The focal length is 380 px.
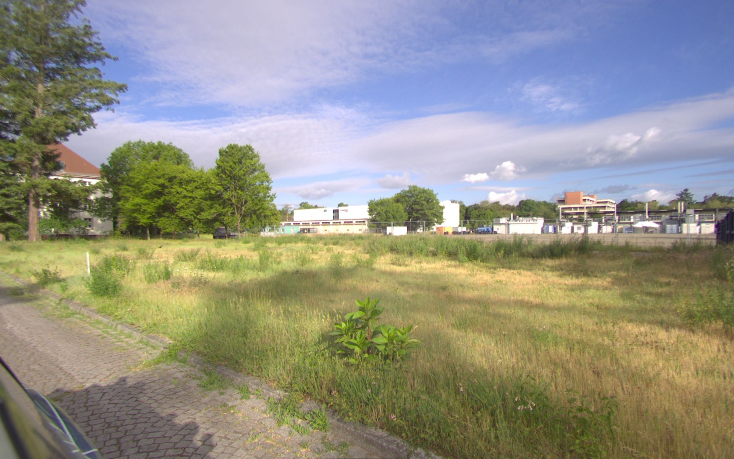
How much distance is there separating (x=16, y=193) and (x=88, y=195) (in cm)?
640

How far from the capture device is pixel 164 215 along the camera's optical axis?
5501 centimetres

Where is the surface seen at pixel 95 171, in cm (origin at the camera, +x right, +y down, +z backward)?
(-5273, -1097, -7571)

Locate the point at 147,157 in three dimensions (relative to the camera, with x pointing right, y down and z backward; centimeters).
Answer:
(-3765, -1216, -6711)

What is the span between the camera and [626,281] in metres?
9.58

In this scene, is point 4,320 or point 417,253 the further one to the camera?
point 417,253

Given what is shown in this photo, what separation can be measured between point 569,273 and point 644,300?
4.38m

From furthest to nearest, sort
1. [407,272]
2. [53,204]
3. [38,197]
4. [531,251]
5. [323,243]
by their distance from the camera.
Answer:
[53,204], [38,197], [323,243], [531,251], [407,272]

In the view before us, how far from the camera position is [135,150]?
67.2 metres

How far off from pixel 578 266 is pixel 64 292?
47.4 ft

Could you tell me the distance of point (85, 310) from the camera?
748 centimetres

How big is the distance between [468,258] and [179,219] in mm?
56452

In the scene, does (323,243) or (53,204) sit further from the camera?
(53,204)

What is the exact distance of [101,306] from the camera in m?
7.39

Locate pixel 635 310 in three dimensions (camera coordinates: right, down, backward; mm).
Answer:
(4892, 1420, -6810)

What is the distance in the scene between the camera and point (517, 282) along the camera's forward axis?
1064 centimetres

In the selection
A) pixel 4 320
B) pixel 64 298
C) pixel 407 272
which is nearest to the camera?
pixel 4 320

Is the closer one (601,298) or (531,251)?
(601,298)

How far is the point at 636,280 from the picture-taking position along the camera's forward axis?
30.7 ft

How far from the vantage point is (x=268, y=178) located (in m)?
46.4

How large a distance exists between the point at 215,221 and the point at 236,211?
2619 millimetres

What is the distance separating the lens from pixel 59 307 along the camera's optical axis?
8.39 meters

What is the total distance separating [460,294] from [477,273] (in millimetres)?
3850
